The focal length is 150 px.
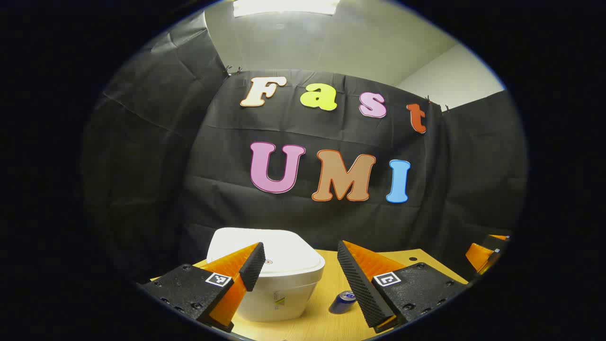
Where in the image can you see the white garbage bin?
(279, 289)

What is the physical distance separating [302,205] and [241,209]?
336 millimetres

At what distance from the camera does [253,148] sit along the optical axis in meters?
0.76

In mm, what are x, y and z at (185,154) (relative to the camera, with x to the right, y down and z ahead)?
(-694, -118, 683)

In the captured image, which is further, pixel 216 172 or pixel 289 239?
pixel 216 172

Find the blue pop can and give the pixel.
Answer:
[343, 302]

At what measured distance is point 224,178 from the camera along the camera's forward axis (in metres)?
0.75

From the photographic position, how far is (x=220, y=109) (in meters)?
0.78

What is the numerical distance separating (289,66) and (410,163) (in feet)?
4.36

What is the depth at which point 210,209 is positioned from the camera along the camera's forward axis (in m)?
0.74

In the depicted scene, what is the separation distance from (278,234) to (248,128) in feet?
2.21

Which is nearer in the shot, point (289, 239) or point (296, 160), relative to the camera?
point (289, 239)

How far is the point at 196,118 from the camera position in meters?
0.69

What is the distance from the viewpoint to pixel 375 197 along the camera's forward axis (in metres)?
0.75

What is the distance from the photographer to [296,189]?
0.75 metres

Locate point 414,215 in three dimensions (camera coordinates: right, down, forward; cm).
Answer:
(67.3, 30.2, 69.1)

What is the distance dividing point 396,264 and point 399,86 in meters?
2.38

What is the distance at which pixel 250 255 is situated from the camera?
0.366 ft
